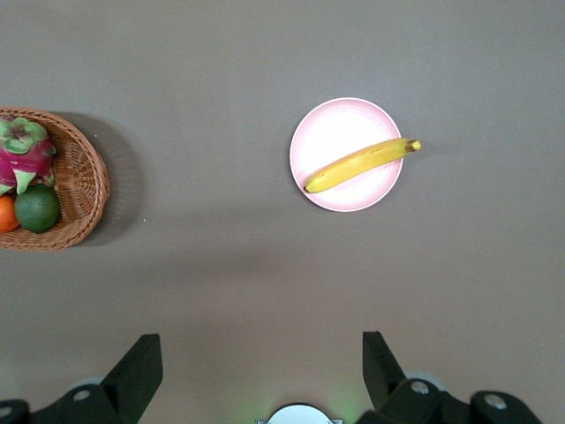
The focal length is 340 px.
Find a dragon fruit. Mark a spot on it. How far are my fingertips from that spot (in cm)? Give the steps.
Where the fingertips would meet: pixel (262, 337), depth ≈ 16.4 cm
Dragon fruit: pixel (28, 150), depth ≈ 52.9 cm
Ahead = object depth − fingertip depth = 52.9 − 16.4 = 36.5 cm
Right of the fingertips ≈ -39.0 cm
Down from the fingertips ≈ -15.8 cm
Distance = √(ahead² + right² + down²) = √(36.5² + (-39.0)² + (-15.8)²) = 55.7 cm
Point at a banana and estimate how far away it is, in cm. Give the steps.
Pixel: (389, 150)
Edge pixels: (304, 186), (413, 139)
Size in pixels = √((413 − 304)² + (186 − 139)²) = 119 px
True size ≈ 19.7 cm
Distance from the camera = focal length × true size / size in pixels = 340 × 19.7 / 119 = 56.3 cm
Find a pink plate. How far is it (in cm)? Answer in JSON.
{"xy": [344, 125], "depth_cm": 59.9}
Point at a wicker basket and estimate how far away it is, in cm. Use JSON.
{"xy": [81, 172], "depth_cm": 62.3}
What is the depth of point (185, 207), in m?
0.649
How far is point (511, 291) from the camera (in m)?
0.649
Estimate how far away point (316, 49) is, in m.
0.585
